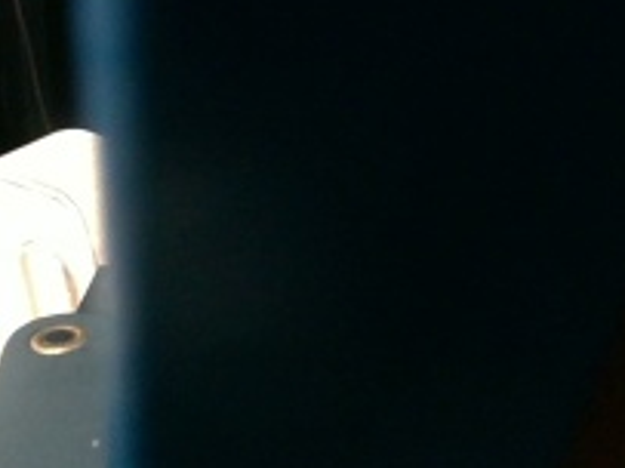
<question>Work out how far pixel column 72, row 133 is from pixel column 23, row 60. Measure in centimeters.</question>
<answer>~94 centimeters</answer>
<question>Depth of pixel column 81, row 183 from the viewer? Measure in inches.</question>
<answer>Looks like 23 inches.</answer>
